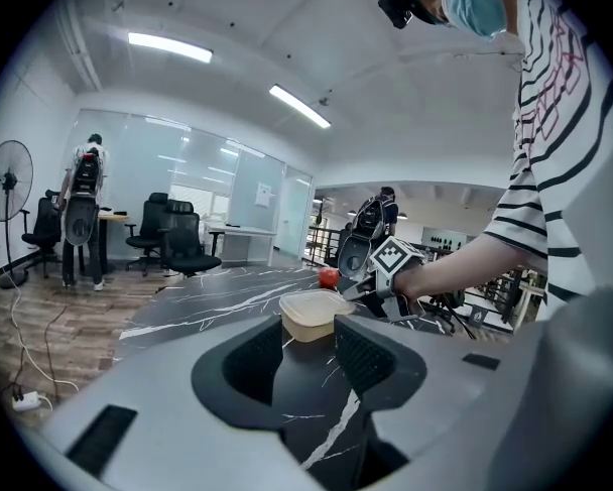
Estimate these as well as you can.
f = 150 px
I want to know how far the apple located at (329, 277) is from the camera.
57 centimetres.
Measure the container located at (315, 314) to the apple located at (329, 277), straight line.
28 centimetres.
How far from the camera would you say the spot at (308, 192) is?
416 centimetres.
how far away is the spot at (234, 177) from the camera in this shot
274 centimetres.
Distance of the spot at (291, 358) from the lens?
23 centimetres.
